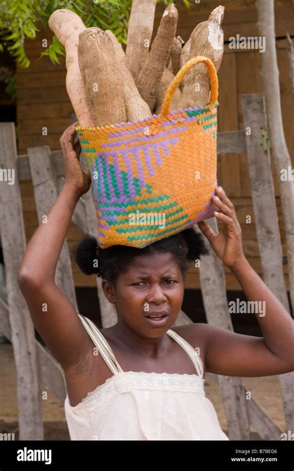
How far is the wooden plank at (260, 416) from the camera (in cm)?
375.6
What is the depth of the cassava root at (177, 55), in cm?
249.6
